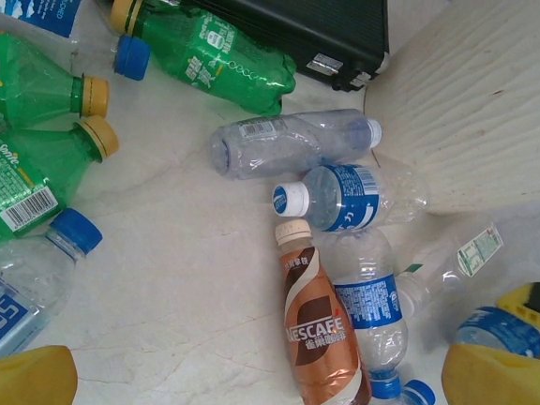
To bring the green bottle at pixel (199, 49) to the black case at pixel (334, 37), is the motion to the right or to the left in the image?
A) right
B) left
A
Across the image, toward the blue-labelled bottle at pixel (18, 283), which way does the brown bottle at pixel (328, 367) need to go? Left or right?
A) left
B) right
A
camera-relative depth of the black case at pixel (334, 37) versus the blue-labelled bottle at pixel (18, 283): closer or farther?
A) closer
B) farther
B
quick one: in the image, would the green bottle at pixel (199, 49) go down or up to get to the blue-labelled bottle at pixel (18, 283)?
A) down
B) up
A
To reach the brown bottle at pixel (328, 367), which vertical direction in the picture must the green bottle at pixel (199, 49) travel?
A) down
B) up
A
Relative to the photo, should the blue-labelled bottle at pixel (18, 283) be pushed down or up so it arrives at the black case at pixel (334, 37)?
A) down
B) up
B
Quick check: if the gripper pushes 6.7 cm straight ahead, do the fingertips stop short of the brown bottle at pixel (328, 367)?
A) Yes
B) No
A
